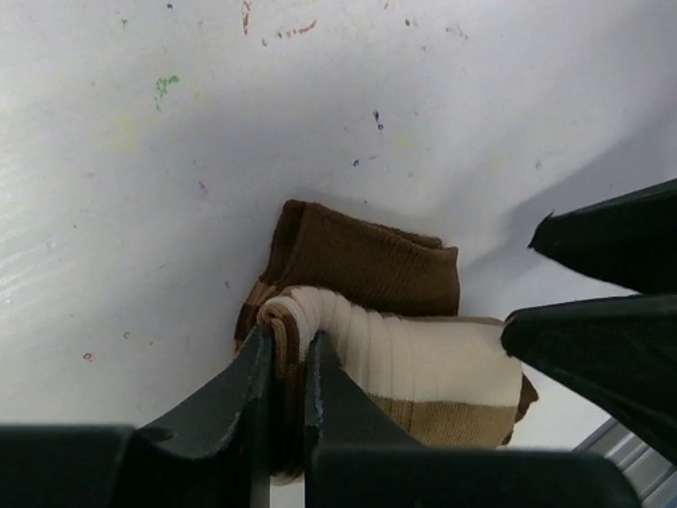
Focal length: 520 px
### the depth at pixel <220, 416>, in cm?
Approx. 8.2 cm.

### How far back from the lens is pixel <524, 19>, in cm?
Approx. 19.7 cm.

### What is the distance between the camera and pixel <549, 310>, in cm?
Approx. 13.5 cm.

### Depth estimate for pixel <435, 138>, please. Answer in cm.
Approx. 18.7 cm.

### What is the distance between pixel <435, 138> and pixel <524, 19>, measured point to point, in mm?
Approx. 58 mm.

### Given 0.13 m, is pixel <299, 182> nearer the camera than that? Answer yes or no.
No.

